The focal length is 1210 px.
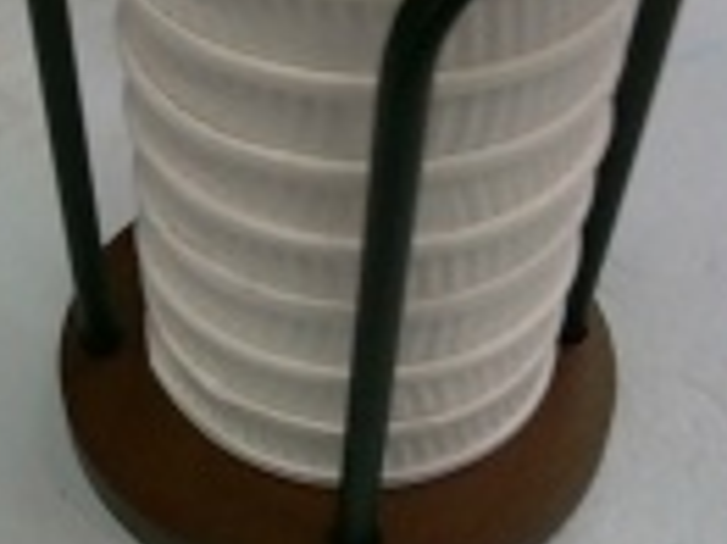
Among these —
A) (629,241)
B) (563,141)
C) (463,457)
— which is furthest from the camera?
(629,241)

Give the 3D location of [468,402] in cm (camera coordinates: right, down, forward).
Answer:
(1.7, 2.1, 20.4)

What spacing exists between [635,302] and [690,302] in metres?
0.01

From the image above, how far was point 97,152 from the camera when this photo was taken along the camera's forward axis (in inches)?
11.45

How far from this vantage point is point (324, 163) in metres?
0.16

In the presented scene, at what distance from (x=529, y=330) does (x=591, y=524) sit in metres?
0.04

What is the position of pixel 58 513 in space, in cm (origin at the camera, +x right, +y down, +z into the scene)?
(-5.6, 4.4, 21.9)

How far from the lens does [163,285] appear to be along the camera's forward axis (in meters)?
0.20

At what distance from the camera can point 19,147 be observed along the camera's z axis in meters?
0.29

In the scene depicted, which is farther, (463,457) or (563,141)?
(463,457)

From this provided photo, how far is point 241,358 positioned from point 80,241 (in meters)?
0.04

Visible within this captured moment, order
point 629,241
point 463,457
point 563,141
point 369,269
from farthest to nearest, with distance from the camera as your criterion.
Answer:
point 629,241
point 463,457
point 563,141
point 369,269

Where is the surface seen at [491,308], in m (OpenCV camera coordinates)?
(0.019, 0.005, 0.190)

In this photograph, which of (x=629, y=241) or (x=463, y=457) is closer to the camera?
(x=463, y=457)

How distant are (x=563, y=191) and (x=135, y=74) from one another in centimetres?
6.5

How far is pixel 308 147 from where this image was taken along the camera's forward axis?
6.29 inches

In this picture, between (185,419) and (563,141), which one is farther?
(185,419)

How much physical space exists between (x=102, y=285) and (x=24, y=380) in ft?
0.11

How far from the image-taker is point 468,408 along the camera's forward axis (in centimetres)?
20.5

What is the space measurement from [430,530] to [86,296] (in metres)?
0.07

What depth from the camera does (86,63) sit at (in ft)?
1.04

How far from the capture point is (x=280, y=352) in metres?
0.19

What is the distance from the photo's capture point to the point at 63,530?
8.51 inches
